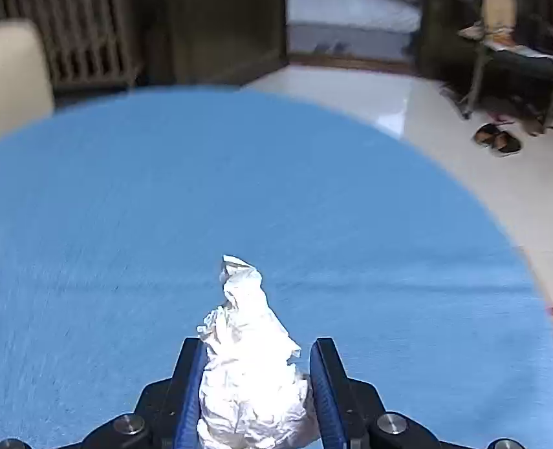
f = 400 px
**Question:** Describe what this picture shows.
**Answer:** A black two-fingered gripper is positioned around a crumpled, whitish piece of paper or foil on a rounded blue table, with a pale floor and furniture blurred in the background.

**Question:** Am I right that the blue tablecloth located at (191,206) is closer to the camera than the spot at pixel (232,302), or not? Answer yes or no.
**Answer:** no

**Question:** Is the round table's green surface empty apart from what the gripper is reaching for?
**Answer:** The surface is blue, not green

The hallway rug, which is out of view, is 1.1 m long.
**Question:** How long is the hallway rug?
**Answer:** 1.1 m

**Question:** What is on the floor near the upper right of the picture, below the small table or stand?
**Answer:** A pair of dark shoes or sandals

**Question:** Which is nearer in depth, the crumpled white paper wad located at (252,387) or the spot at pixel (541,50)?
**Answer:** crumpled white paper wad located at (252,387)

